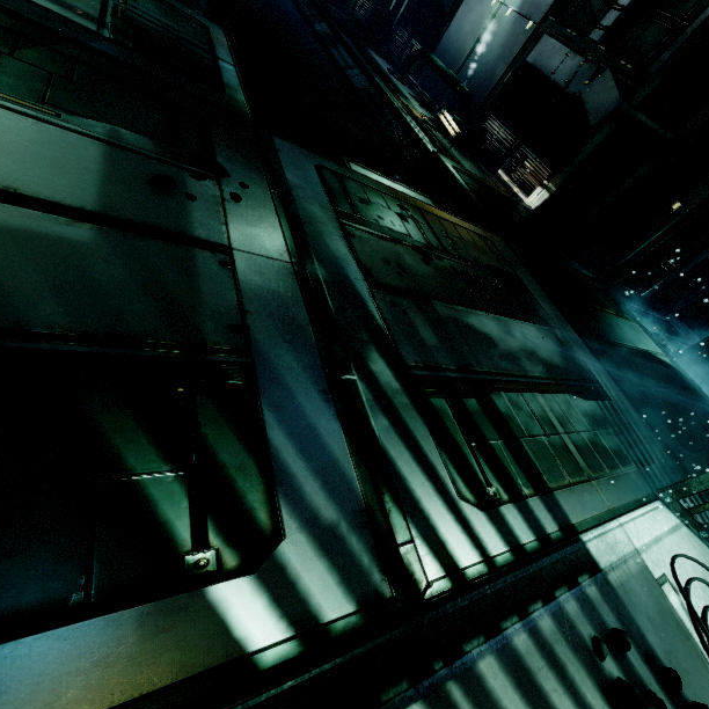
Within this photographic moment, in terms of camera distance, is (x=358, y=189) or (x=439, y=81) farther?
(x=439, y=81)

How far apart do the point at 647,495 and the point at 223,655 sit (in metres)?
3.14

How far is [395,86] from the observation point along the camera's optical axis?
30.0 feet

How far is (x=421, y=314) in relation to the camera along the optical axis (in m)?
2.64

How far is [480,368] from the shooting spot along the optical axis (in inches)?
103

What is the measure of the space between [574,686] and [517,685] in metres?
0.32

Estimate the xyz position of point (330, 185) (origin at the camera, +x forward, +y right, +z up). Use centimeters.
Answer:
(322, -21, 147)

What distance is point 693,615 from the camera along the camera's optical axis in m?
2.13

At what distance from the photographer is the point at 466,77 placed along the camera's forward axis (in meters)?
10.5

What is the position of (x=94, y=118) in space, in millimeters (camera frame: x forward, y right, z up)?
(2072, -1458, 1320)

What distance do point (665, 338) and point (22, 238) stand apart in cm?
1031

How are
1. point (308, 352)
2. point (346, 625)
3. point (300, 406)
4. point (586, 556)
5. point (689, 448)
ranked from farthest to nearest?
point (689, 448) > point (586, 556) > point (308, 352) > point (300, 406) > point (346, 625)

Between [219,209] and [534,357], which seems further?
[534,357]

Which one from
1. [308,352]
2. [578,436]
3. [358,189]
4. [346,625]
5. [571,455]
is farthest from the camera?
[358,189]

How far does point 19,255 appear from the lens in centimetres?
135

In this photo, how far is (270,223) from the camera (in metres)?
2.36

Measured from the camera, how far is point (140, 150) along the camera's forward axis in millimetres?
2102

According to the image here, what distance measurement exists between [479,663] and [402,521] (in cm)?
52

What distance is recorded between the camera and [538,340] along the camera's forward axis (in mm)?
3538

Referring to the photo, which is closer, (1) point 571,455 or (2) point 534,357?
(1) point 571,455

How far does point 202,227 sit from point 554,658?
255cm

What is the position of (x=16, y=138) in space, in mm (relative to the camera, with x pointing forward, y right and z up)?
(1677, -1530, 978)

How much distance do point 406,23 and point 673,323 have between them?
13.2 meters
